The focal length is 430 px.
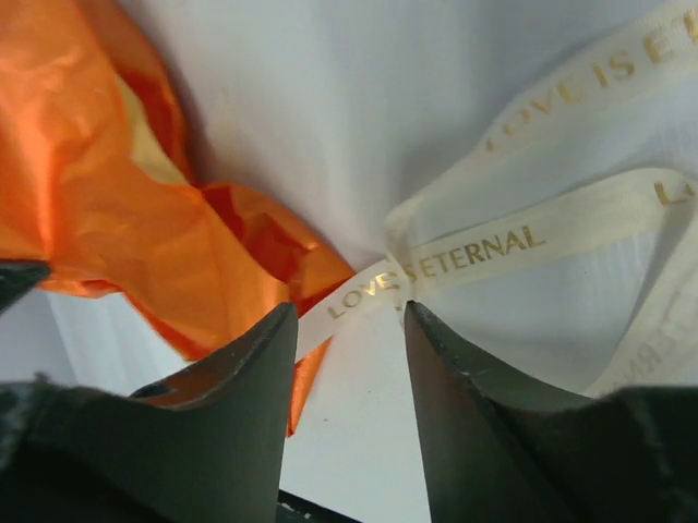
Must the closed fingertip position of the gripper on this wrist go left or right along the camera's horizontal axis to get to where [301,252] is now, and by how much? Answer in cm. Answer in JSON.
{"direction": "left", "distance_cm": 2.8}

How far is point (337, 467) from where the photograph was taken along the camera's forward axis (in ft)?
1.050

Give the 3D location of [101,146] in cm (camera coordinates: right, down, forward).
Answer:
(-17.2, -7.4, 29.4)

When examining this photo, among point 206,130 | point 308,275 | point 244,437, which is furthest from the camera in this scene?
point 206,130

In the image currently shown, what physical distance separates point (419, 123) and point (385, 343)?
129 millimetres

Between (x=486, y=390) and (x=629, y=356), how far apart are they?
0.142 metres

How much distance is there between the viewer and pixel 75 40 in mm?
275

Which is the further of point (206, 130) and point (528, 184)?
point (206, 130)

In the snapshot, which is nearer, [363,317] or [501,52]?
[501,52]

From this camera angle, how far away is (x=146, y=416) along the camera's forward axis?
0.147 feet

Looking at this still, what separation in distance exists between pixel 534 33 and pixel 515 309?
120mm

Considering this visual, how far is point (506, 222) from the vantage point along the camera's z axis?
19.5cm

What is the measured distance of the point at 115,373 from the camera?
56.3cm

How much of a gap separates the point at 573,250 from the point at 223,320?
0.199 meters

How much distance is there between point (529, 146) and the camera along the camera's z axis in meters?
0.180

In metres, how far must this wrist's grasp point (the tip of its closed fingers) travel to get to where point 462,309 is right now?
0.093

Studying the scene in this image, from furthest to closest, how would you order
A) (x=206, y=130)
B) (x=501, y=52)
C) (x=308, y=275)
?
1. (x=206, y=130)
2. (x=308, y=275)
3. (x=501, y=52)

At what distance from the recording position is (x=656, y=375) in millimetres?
173

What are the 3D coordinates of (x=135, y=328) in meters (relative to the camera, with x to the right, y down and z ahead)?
(-0.245, 0.085, 0.483)

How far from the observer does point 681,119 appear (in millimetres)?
148

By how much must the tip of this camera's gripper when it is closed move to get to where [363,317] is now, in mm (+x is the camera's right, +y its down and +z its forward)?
(9, 22, 115)

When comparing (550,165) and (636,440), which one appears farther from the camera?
(550,165)

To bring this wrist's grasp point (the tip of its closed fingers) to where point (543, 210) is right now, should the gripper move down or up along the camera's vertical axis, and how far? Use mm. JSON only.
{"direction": "up", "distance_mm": 36}

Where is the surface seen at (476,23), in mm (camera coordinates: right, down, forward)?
(53, -98, 180)

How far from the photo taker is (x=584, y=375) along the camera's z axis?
19.1 cm

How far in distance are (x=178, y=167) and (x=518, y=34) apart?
214mm

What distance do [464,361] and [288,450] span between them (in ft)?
1.013
